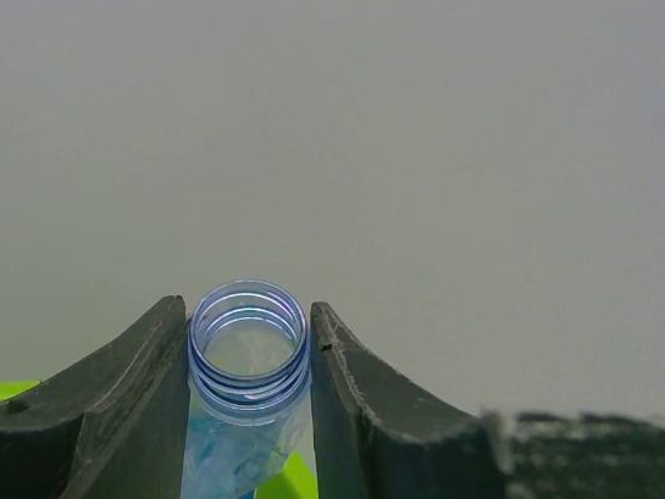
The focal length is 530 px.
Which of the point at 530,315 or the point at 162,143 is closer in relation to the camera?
the point at 162,143

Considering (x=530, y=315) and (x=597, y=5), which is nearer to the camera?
(x=597, y=5)

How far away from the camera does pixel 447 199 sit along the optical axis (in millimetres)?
407

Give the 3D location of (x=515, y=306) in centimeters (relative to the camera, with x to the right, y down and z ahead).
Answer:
(14.2, 4.5, 43.6)

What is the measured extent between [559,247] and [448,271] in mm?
83

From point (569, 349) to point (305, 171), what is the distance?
0.841 feet

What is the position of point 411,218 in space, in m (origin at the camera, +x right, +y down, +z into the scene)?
(0.059, -0.023, 0.412)

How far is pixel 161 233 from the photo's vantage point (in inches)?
16.24

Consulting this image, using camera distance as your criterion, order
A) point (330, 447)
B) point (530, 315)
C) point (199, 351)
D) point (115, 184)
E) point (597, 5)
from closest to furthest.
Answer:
point (330, 447), point (199, 351), point (597, 5), point (115, 184), point (530, 315)

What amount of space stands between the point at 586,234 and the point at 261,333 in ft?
1.145

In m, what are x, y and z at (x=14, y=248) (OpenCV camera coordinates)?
(-0.266, -0.001, 0.411)

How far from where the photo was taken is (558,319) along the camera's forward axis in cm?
43.9

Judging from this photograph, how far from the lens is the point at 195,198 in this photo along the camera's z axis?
15.93 inches

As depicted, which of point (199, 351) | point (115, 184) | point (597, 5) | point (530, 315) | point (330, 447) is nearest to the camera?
point (330, 447)

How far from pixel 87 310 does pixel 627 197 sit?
433 millimetres

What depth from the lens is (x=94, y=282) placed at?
424 millimetres

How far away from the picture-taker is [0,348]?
0.442 metres

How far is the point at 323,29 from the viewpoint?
367 mm

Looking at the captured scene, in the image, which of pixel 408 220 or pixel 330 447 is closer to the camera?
pixel 330 447

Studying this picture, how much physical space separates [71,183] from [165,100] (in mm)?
102

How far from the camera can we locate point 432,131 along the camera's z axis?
1.283 feet

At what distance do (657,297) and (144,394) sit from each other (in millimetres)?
445

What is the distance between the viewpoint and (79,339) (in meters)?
0.442
